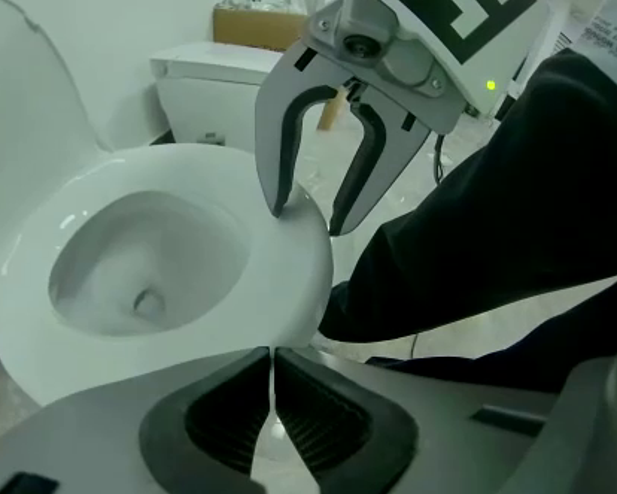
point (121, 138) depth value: 66.5cm
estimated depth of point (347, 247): 86.8cm
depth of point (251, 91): 62.2cm
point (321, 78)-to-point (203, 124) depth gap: 64.4cm
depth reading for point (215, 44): 75.5cm
